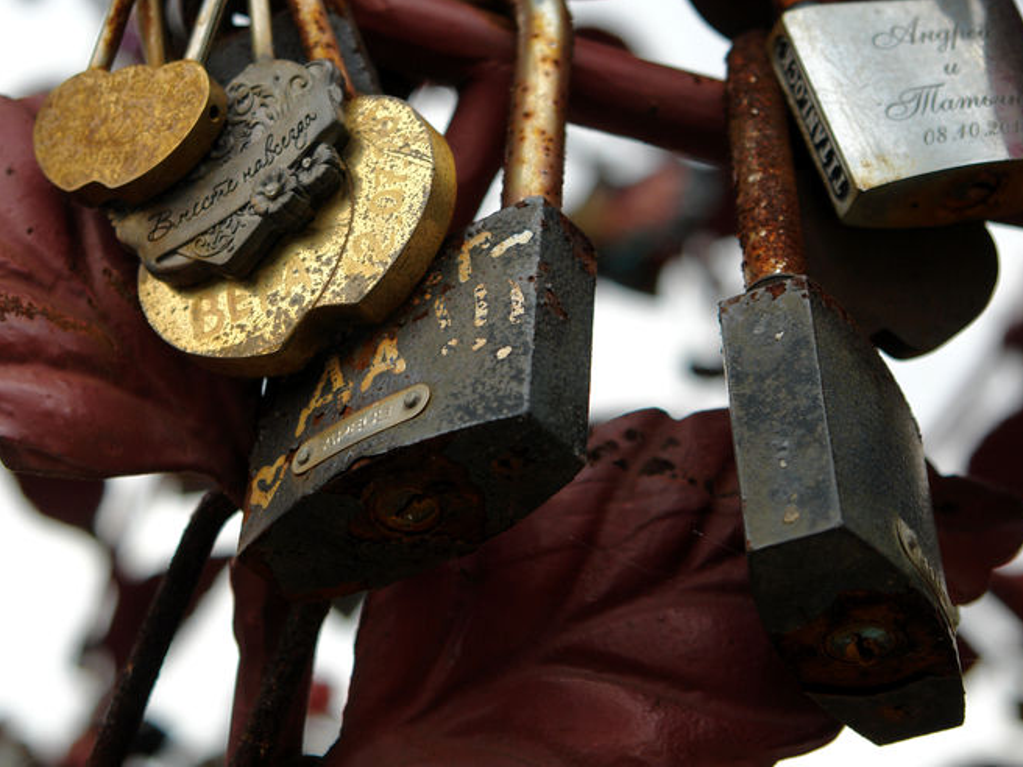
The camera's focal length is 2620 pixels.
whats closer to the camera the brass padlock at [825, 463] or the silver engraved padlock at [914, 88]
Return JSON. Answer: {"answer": "brass padlock"}
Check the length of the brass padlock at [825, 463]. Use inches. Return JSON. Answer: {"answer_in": 4}
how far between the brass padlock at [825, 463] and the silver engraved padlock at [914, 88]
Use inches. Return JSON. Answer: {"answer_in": 3}
